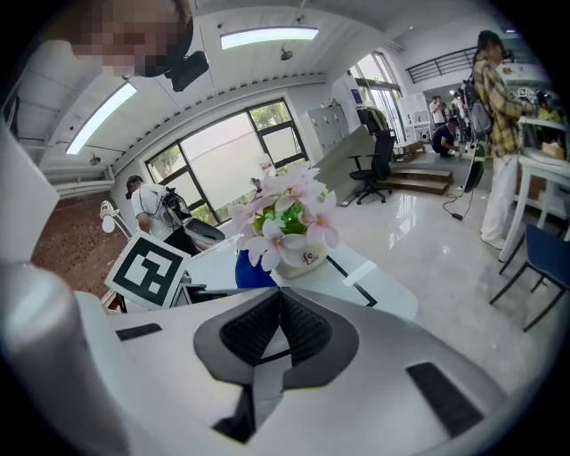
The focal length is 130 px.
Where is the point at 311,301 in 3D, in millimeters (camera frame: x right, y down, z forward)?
(17, 47, 82)

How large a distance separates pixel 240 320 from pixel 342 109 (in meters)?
3.83

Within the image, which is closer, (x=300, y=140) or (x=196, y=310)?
(x=196, y=310)

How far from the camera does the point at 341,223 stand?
1.89 m

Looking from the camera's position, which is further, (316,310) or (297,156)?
(297,156)

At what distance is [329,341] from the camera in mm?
48

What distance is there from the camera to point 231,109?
2.20m

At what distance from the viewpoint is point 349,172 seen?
237.6cm

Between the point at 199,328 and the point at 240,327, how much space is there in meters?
0.02

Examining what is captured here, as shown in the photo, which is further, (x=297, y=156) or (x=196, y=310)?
(x=297, y=156)

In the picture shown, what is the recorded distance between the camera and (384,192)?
6.718 ft

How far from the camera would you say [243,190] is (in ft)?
9.48

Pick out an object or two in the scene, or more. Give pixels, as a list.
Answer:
- white flower pot [308,259]

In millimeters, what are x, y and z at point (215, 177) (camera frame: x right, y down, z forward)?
(-1543, -1169, 2683)

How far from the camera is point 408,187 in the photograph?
178.9 centimetres

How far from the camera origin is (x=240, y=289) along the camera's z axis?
16.1 cm

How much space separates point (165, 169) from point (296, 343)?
382.5cm

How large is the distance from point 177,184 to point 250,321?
358.5cm
